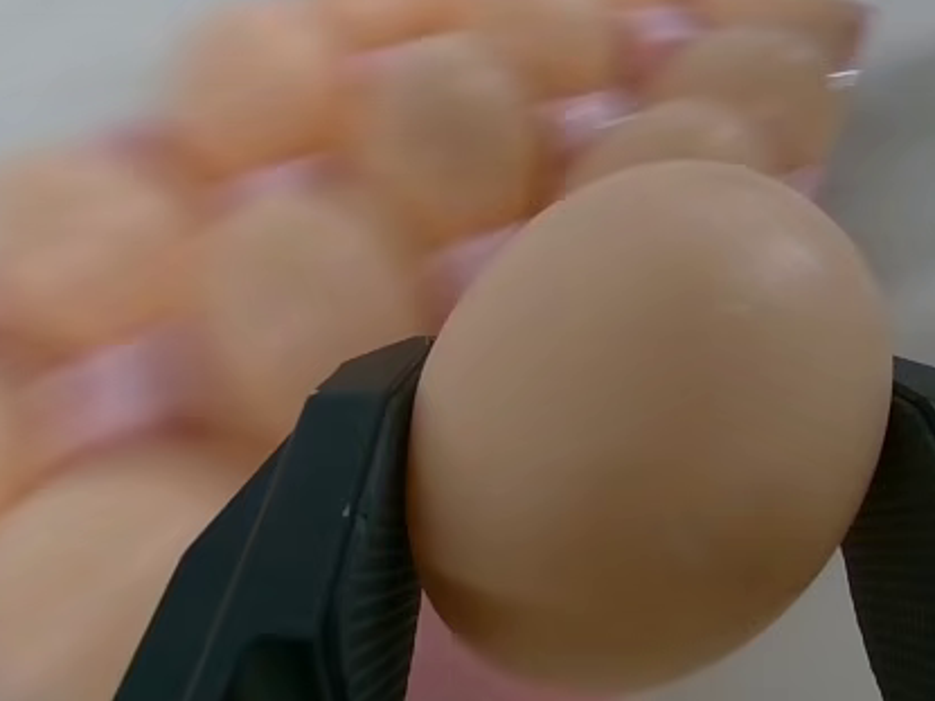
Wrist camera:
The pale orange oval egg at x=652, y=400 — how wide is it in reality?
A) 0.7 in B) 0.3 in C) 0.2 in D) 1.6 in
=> D
